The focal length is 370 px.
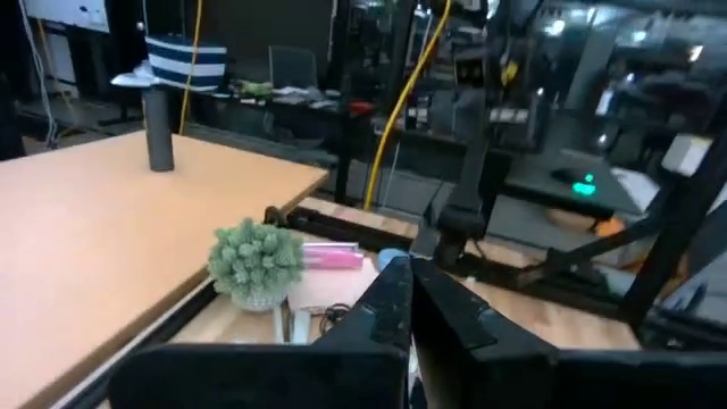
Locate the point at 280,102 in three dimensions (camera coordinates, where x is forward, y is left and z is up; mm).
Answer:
(2187, 516, 628)

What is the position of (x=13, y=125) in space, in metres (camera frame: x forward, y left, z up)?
(1.425, 1.383, 0.323)

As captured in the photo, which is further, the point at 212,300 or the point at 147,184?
the point at 147,184

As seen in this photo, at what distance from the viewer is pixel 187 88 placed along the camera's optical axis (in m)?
2.188

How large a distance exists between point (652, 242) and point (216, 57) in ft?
7.798

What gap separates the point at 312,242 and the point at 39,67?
14.736ft

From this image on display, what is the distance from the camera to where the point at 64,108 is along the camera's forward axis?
3651mm

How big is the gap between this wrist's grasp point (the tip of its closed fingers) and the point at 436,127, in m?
0.384

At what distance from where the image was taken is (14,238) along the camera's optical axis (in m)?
0.688

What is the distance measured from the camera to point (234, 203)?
93.6 centimetres

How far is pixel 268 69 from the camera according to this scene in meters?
3.319

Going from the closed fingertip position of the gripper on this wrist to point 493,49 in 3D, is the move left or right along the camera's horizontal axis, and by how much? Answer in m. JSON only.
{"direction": "right", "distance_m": 0.158}

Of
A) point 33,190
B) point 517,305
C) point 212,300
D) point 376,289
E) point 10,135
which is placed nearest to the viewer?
point 376,289

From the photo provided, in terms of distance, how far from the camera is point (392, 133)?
1.149m

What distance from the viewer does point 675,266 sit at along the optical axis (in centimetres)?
64.1

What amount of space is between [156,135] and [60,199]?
28.1cm

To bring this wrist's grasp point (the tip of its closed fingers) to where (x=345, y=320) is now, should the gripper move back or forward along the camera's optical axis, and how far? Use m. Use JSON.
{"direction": "back", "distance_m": 0.044}

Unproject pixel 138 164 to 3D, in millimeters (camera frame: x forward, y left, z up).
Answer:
(1074, 673, 130)

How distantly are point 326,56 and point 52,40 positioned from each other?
285.6 centimetres

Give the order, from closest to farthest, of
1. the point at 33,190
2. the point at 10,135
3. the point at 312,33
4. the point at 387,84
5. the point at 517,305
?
the point at 517,305
the point at 33,190
the point at 387,84
the point at 10,135
the point at 312,33

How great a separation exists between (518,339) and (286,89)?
2709mm

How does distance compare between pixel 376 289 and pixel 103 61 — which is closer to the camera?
pixel 376 289

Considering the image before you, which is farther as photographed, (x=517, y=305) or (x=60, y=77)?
(x=60, y=77)

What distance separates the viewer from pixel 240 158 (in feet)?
4.046

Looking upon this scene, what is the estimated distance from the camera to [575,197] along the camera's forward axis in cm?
100.5

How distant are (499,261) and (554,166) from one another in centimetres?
54.6

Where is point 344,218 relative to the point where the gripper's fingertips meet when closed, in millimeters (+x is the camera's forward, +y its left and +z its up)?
(823, 66, -7)
